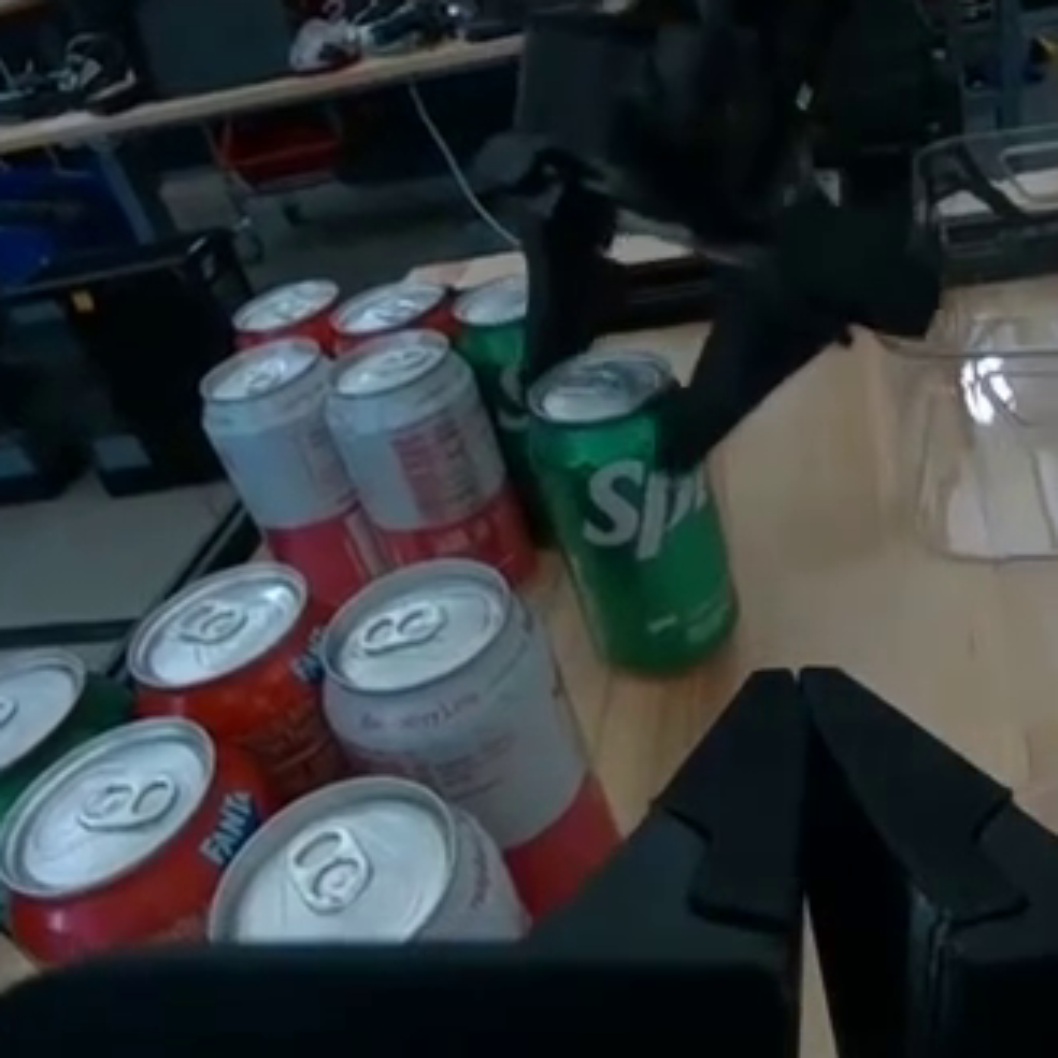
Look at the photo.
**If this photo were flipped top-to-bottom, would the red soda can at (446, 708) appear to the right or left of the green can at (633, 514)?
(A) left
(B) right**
(A) left

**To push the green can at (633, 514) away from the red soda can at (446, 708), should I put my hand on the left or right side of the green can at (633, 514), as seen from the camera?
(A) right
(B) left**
(B) left

